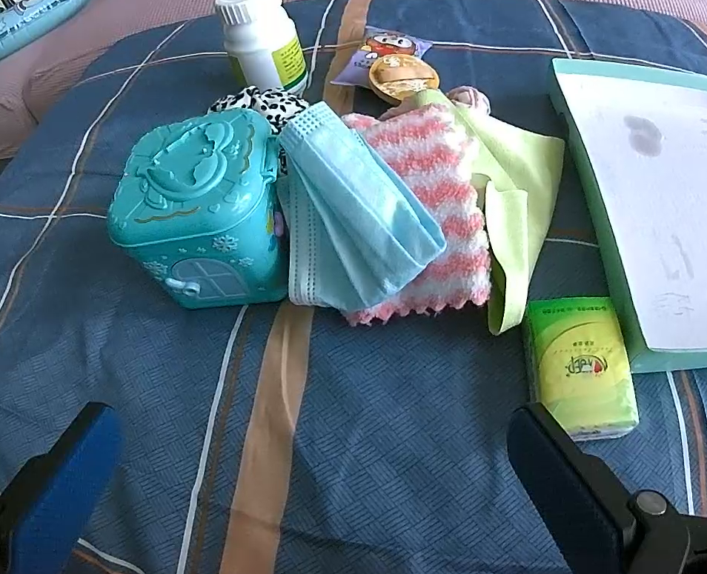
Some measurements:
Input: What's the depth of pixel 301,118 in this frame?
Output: Maybe 19.3 cm.
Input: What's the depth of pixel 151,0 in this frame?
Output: Maybe 60.9 cm.
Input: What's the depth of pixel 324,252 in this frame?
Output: Maybe 21.1 cm.
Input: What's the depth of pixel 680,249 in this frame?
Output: Maybe 22.2 cm.
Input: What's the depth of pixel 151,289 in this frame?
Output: Maybe 26.0 cm.
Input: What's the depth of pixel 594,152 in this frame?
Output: Maybe 27.0 cm.
